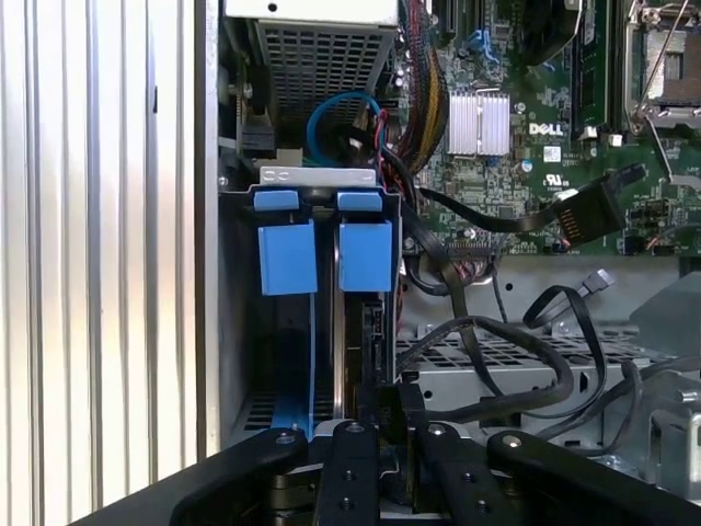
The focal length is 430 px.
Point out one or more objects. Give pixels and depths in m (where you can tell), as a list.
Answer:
- loose black wire (498, 224)
- circuit board (515, 163): 0.311 m
- disk (368, 329): 0.173 m

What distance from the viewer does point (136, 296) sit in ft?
1.02

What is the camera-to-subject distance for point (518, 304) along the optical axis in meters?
0.33

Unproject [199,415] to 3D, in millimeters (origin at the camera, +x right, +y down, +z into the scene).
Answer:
(-53, 52, 152)

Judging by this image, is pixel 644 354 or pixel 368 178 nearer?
pixel 368 178

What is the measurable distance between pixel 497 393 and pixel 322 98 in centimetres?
18.0

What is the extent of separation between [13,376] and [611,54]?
0.48 meters

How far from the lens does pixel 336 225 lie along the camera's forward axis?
170 millimetres

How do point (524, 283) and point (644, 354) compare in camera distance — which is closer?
point (644, 354)

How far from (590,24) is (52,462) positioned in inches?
19.19

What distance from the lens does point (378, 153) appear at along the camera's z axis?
21.3cm

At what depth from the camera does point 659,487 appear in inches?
7.71

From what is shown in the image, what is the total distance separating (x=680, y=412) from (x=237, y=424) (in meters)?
0.20

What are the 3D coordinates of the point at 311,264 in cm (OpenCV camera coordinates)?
(-1.5, -0.1, 16.5)

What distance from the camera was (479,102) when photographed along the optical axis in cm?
30.0

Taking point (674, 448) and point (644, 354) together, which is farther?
point (644, 354)

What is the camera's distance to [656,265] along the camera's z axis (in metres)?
0.34

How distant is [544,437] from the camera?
0.735 feet
